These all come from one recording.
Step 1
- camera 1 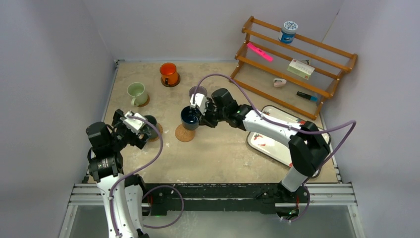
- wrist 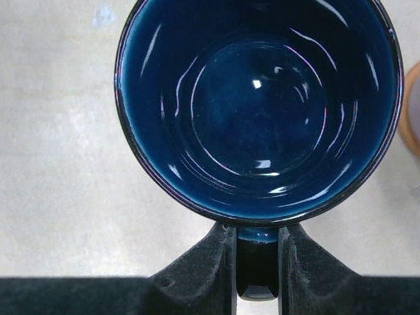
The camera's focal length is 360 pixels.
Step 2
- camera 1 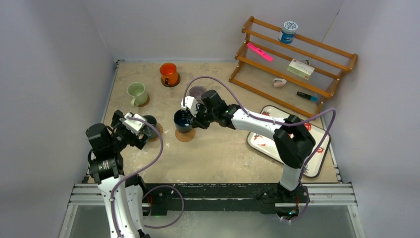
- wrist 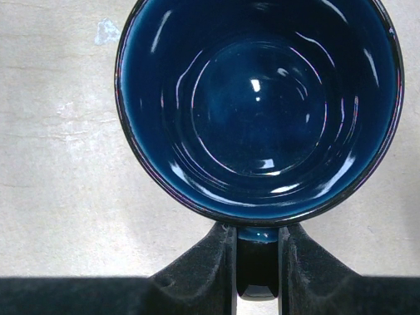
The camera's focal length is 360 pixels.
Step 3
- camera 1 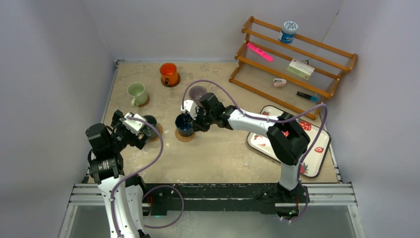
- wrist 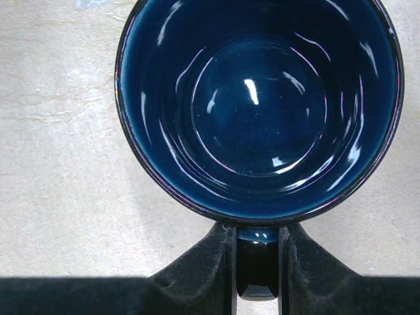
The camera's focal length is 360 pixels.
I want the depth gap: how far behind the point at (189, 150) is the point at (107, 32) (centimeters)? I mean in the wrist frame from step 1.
Roughly 13 cm
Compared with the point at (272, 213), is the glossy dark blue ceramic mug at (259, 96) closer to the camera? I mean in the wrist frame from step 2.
Nope
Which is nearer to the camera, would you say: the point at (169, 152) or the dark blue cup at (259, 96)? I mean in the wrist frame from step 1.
The point at (169, 152)
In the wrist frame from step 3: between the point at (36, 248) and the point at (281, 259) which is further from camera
The point at (36, 248)
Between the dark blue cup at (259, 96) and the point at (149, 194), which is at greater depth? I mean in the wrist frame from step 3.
The point at (149, 194)
